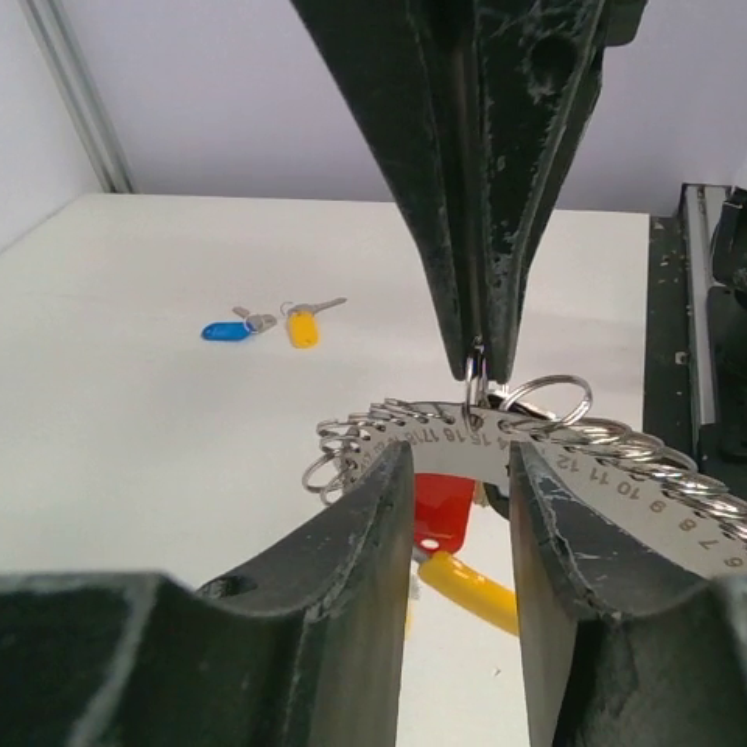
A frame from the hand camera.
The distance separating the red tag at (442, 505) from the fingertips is 0.03 m.
